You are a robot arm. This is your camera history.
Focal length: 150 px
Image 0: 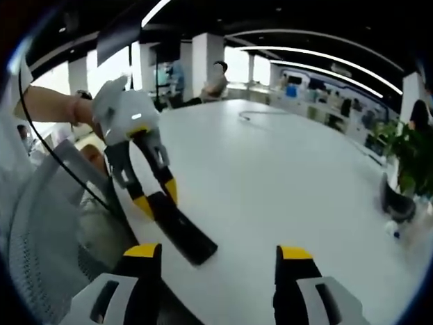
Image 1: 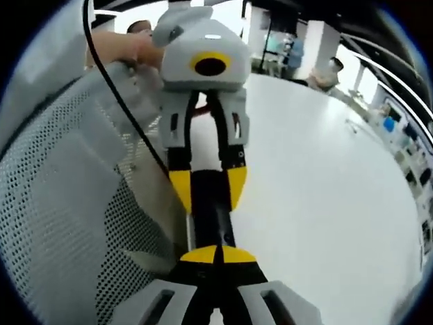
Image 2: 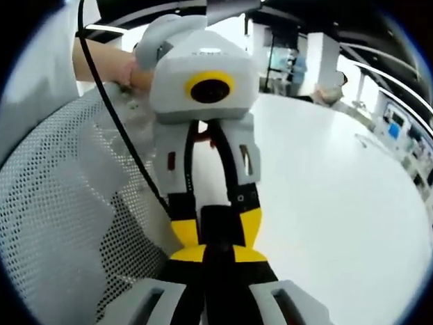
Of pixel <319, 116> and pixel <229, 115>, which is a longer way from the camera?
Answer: pixel <319, 116>
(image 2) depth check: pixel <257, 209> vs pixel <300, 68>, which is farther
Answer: pixel <300, 68>
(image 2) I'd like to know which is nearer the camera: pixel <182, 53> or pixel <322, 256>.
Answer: pixel <182, 53>
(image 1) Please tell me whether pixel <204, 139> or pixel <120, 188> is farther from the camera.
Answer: pixel <204, 139>
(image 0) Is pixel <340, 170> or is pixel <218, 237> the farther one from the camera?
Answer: pixel <340, 170>
